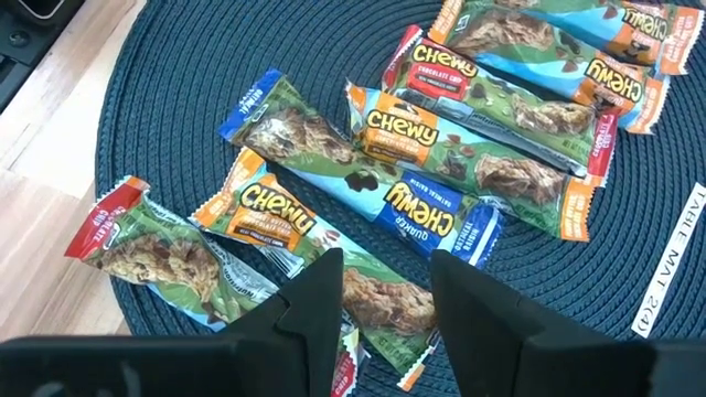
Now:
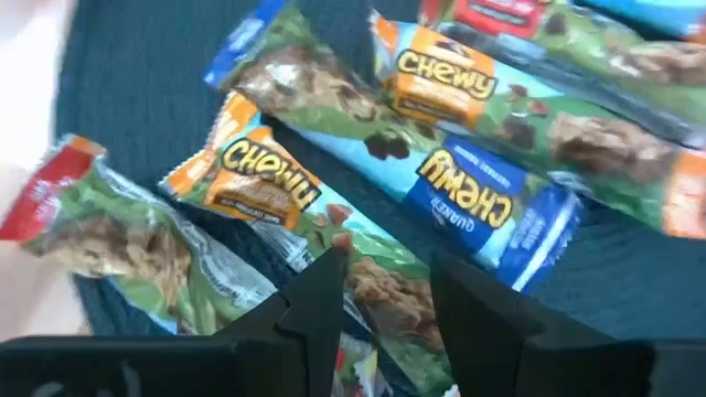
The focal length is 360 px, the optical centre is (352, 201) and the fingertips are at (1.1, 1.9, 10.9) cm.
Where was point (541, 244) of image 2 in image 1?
[476, 246]
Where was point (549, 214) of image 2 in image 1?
[481, 224]
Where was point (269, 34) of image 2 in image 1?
[269, 101]
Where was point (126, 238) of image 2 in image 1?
[168, 252]
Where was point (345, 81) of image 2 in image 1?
[329, 135]
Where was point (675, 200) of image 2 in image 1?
[566, 214]
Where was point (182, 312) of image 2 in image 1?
[214, 305]
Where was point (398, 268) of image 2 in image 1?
[374, 275]
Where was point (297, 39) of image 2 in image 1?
[291, 104]
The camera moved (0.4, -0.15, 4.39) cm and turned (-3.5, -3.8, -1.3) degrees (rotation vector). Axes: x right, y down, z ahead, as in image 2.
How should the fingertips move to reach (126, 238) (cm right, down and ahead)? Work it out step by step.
In image 1: (168, 252)
Lens distortion: small
Without the rotation = (168, 252) rotated by (3.5, 3.8, 1.3) degrees = (197, 225)
Disparity in x = 197 - 126 = 71 px
Pixels from centre = 197 - 352 = -155 px
Depth = (focal length * move right - pixels from centre * move ahead) / disparity = (360 * 0.4 - (-155) * 4.39) / 71 = (144 - (-680.45)) / 71 = 824.45 / 71 = 11.6 cm
Right of the camera = (x - centre x) * depth / focal length = (126 - 352) * 11.6 / 360 = -7.3 cm
Down from the camera = (y - centre y) * depth / focal length = (238 - 201) * 11.6 / 360 = 1.2 cm
Offset = (right, down, depth) - fingertips = (-7.3, 1.2, 11.6) - (1.1, 1.9, 10.9) = (-8.4, -0.7, 0.7) cm
Between the fingers? no
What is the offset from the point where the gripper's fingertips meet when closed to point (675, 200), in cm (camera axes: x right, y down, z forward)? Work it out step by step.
In image 1: (566, 214)
Lens distortion: small
Without the rotation = (566, 214) rotated by (3.5, 3.8, 1.3) degrees = (599, 197)
Disparity in x = 599 - 675 = -76 px
Pixels from centre = 599 - 352 = 247 px
Depth = (focal length * move right - pixels from centre * move ahead) / disparity = (360 * 0.4 - 247 * 4.39) / (-76) = (144 - 1084.33) / (-76) = -940.33 / (-76) = 12.4 cm
Right of the camera ≈ 11.3 cm
Down from the camera ≈ -0.1 cm
Offset = (right, down, depth) - fingertips = (11.3, -0.1, 12.4) - (1.1, 1.9, 10.9) = (10.2, -2.0, 1.5) cm
Between the fingers? no
